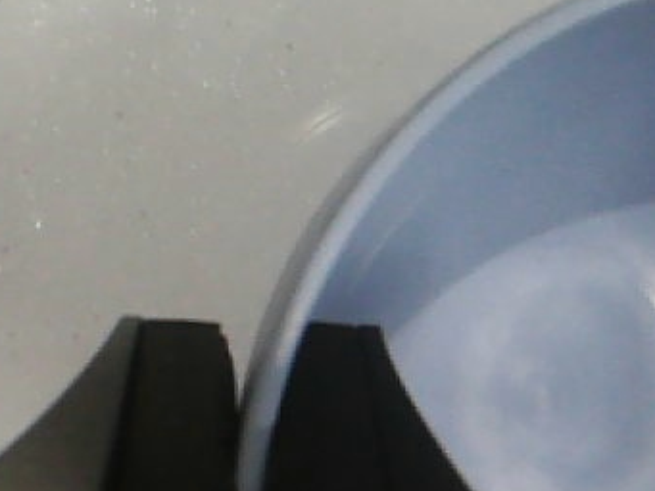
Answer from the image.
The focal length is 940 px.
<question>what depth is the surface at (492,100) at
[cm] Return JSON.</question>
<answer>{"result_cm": 13.1}</answer>
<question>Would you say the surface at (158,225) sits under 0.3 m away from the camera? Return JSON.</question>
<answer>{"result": true}</answer>
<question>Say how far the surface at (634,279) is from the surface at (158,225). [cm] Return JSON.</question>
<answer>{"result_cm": 8.5}</answer>
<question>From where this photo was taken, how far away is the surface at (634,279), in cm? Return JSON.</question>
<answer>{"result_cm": 16.9}</answer>
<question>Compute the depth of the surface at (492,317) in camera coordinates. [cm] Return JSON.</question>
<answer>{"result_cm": 16.6}</answer>
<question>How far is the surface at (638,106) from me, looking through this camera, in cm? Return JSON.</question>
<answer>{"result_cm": 14.3}</answer>
